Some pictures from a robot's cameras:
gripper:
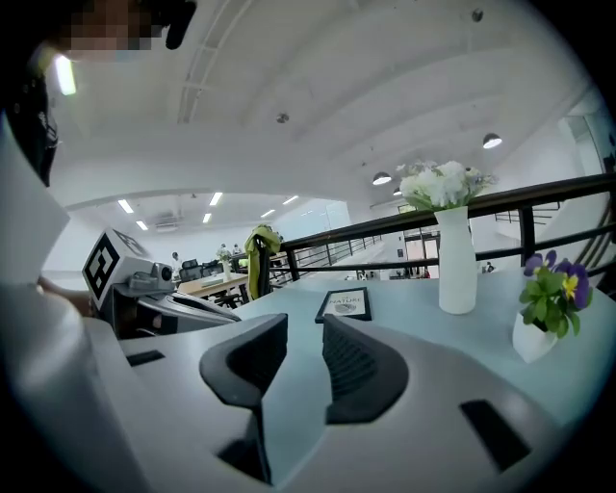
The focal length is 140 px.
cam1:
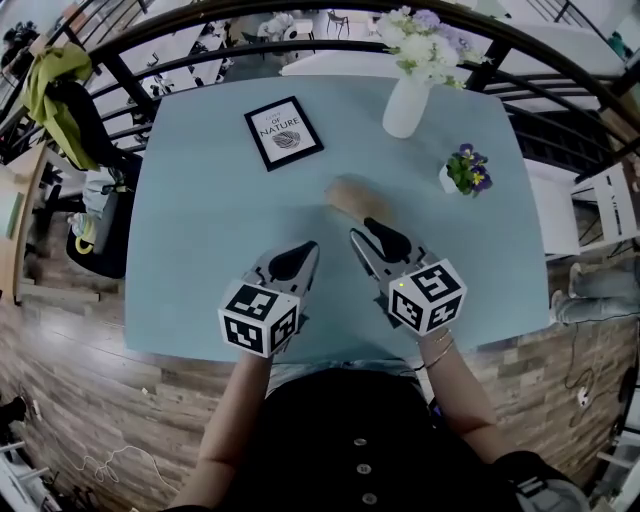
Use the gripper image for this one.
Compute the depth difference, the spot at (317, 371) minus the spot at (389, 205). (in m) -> -5.39 metres
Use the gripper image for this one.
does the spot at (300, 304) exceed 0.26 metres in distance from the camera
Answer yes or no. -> yes
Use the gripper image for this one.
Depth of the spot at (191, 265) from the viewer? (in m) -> 2.20 metres
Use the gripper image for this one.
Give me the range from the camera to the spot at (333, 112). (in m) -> 2.39 metres
